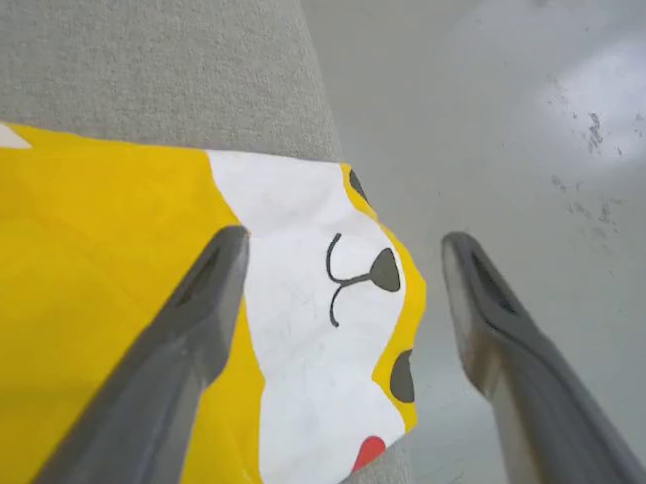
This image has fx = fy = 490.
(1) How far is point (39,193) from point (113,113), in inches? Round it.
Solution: 2 inches
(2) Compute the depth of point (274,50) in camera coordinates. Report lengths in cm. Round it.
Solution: 26 centimeters
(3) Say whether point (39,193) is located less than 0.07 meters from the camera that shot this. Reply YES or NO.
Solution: NO
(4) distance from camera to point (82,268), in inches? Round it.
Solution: 6 inches
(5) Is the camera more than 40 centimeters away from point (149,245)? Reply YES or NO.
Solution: NO
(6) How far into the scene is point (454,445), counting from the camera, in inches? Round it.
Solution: 22 inches
